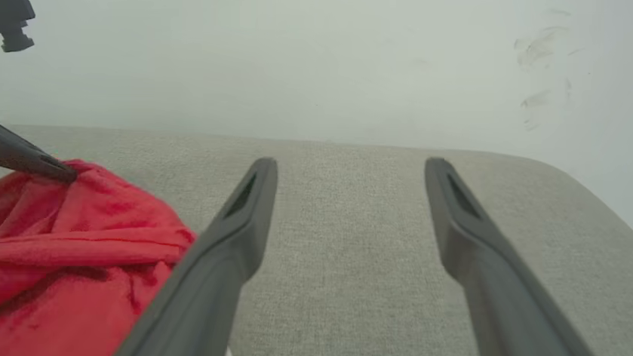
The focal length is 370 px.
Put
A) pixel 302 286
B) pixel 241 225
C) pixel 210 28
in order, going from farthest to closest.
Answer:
pixel 210 28 > pixel 302 286 > pixel 241 225

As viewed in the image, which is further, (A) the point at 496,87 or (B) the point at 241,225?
(A) the point at 496,87

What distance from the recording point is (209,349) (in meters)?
0.071

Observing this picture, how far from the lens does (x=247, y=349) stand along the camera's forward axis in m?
0.223

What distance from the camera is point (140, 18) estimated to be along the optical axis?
569mm

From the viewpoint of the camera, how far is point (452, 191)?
0.088m

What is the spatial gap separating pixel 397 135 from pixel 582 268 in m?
0.394

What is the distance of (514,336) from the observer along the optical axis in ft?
0.197

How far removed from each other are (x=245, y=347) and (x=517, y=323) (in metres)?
0.194

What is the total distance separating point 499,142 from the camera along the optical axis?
64.7 centimetres

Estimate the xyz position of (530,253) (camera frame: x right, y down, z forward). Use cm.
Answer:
(18.4, 6.5, 30.6)

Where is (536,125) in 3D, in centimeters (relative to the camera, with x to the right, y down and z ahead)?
(39.6, -9.4, 62.5)

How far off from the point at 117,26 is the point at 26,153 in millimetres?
404

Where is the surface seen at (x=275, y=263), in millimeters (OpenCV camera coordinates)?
(-30, 62, 277)

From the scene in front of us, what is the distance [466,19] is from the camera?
0.539 metres

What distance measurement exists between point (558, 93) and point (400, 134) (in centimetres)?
28.3

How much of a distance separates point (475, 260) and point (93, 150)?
0.438m

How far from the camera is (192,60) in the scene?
0.599m

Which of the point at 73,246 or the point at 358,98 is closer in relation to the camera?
the point at 73,246

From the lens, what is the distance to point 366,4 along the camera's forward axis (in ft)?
1.761

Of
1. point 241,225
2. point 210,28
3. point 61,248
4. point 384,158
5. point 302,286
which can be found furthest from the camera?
point 210,28

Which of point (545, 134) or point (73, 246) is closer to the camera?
point (73, 246)

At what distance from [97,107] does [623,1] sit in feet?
2.910
